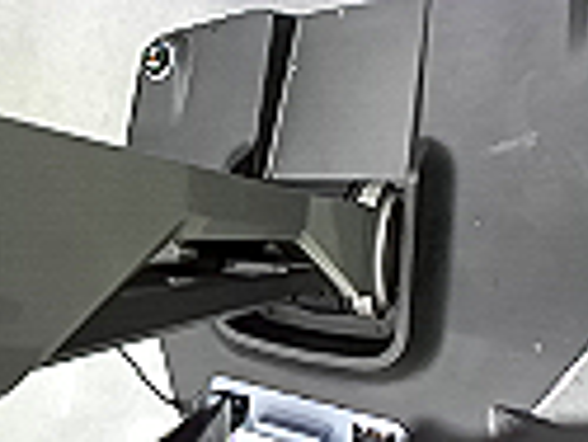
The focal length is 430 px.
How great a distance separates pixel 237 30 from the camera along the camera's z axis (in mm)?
570

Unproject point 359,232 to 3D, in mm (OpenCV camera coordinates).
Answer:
(51, 9, 327)

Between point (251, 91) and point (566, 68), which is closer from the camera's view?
point (566, 68)

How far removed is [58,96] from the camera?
1066 mm

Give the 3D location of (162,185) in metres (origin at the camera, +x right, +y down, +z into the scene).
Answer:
(-0.050, -0.013, 0.163)

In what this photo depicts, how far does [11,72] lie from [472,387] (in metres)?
1.383

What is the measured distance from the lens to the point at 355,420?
1.295 feet

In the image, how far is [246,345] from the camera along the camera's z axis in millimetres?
454

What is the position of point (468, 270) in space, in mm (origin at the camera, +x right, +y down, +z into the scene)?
(155, 44, 376)

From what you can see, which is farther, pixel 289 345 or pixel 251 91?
pixel 251 91

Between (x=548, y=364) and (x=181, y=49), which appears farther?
(x=181, y=49)

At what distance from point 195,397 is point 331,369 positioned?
0.186m

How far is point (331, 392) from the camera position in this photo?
1.362 ft

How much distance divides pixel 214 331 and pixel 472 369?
0.935 feet

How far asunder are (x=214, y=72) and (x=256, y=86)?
0.252ft

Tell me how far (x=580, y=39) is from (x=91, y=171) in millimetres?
422

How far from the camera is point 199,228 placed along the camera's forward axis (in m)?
0.184

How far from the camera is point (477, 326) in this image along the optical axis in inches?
14.39

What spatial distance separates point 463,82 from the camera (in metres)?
0.412

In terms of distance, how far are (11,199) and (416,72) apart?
0.451m

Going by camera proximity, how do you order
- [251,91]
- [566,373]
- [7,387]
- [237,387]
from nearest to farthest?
[7,387], [566,373], [237,387], [251,91]

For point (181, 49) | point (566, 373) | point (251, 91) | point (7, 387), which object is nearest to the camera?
point (7, 387)

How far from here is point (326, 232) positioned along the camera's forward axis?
29.5cm
